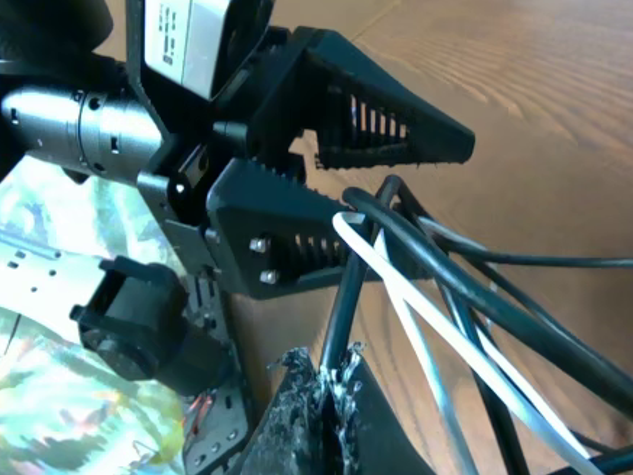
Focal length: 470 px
The point at (571, 425) lies at roughly 28.6 centimeters from the camera.
Between the point at (133, 252) and the point at (571, 425), the distance is 91.2 centimeters.
Of the point at (611, 0) and the point at (133, 252), the camera is closer to the point at (611, 0).
Seen from the camera, the point at (477, 456) lies further off than the point at (252, 246) by about 14.2 centimeters.
The point at (488, 65) appears at a camera distance of 58.2 centimeters.
The depth of the point at (164, 220) is 16.6 centimeters.
